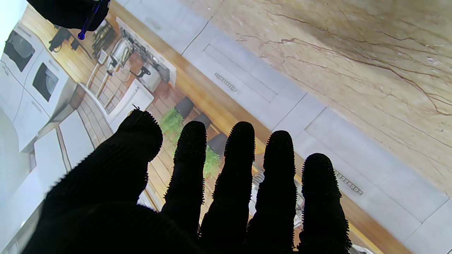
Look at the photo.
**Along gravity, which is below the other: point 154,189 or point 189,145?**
point 189,145

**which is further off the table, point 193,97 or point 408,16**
point 193,97

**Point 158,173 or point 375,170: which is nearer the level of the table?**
point 375,170

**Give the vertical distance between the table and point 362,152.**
approx. 25 mm

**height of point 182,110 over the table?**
approx. 234 mm

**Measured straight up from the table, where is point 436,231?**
approx. 52 mm

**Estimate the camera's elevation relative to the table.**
approx. 110 mm

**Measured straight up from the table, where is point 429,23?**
approx. 0 mm

